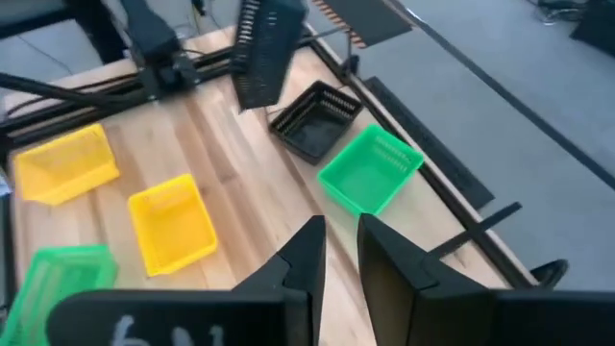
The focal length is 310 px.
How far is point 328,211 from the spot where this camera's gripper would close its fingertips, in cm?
46.4

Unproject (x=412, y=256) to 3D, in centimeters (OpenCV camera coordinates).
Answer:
(2.4, 1.9, 7.3)

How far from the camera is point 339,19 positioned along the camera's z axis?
237.7 cm

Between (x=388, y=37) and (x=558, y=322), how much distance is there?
2511 mm

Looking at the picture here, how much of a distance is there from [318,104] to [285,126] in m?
0.101

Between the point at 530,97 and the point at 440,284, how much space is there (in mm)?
2364

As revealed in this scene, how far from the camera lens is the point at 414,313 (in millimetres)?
59

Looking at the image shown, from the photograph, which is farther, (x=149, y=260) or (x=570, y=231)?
(x=570, y=231)

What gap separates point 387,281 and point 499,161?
1890 millimetres

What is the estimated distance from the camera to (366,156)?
0.585 m

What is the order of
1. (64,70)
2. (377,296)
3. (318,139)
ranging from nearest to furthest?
(377,296), (318,139), (64,70)

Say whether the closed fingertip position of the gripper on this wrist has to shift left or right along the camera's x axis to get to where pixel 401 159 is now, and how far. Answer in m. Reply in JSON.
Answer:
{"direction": "right", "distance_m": 0.149}

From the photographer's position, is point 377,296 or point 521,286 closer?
point 377,296

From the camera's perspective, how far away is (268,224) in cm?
57.4

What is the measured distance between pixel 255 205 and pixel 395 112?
68.5 centimetres

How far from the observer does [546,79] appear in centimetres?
201.8

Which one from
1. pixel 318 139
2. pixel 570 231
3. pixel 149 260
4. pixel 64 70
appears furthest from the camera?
pixel 64 70

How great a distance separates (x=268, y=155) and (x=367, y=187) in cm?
22.3

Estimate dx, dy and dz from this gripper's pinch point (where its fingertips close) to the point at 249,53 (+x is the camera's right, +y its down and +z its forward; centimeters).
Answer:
(-8.6, -16.5, 26.4)

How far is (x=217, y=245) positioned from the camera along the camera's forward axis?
55.3 centimetres

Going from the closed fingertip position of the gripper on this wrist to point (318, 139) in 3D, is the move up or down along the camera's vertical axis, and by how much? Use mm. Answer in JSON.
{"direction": "up", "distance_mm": 87}

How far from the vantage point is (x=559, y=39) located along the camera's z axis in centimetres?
223.5

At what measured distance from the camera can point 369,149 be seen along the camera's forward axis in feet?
1.906

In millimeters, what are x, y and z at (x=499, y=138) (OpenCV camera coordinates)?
(1072, -204, 1756)

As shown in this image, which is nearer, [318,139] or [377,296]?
[377,296]

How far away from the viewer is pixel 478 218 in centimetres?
55.7

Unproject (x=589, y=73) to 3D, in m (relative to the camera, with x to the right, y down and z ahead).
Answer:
(1.856, -0.675, 2.043)
